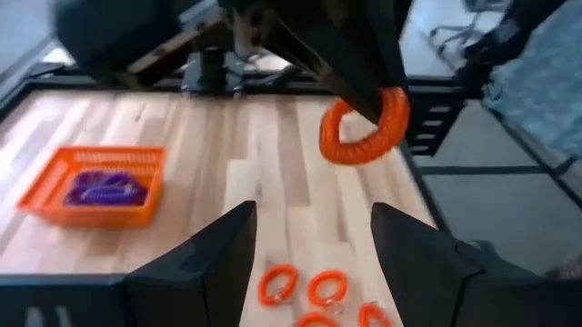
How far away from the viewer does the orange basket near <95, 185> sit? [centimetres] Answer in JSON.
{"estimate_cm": 40.1}
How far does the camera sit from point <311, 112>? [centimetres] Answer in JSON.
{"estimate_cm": 64.0}
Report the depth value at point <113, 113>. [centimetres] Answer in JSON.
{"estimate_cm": 57.5}
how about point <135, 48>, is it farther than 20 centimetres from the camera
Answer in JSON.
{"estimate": false}
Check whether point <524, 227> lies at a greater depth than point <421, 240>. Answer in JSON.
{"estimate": true}
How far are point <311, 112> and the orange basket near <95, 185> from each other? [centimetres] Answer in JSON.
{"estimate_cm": 41.8}
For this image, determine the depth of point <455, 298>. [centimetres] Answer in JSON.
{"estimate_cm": 6.3}
